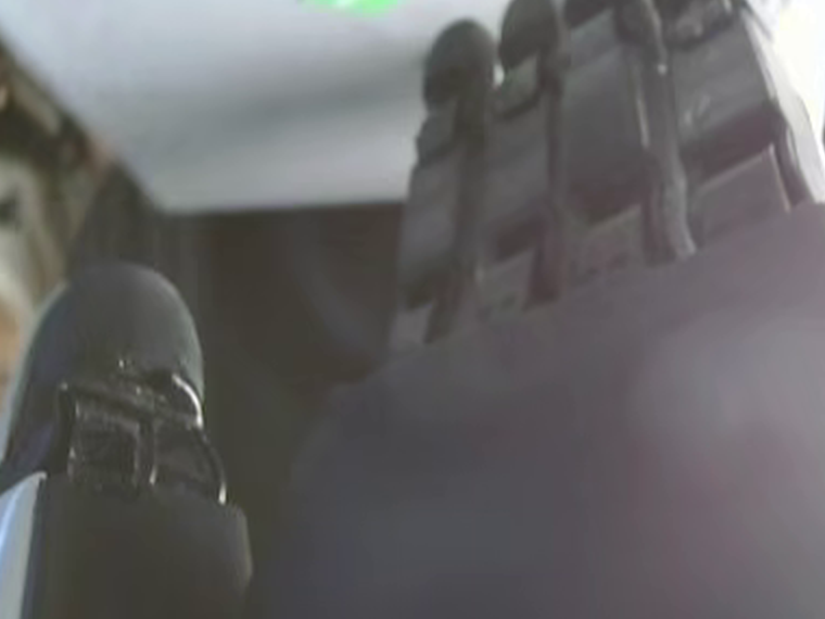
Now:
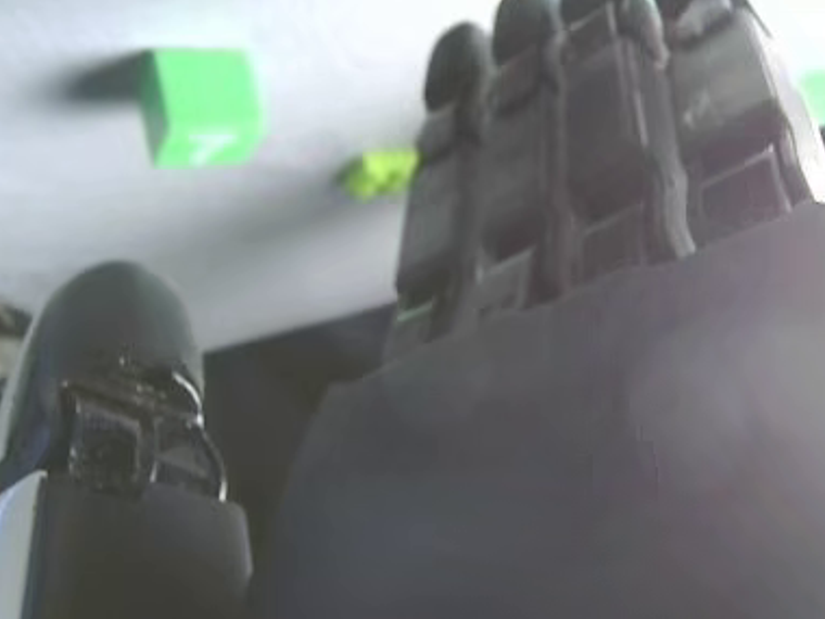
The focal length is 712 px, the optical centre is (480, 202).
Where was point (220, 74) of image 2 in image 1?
out of view
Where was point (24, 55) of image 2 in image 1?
out of view
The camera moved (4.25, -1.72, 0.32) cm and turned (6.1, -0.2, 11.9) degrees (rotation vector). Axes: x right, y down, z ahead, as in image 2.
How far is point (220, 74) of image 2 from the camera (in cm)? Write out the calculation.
Same point in image 1: out of view, so can't triangulate
Depth by eye ≈ 24.6 cm
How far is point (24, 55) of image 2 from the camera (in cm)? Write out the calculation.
Same point in image 1: out of view, so can't triangulate
Depth by eye ≈ 21.8 cm
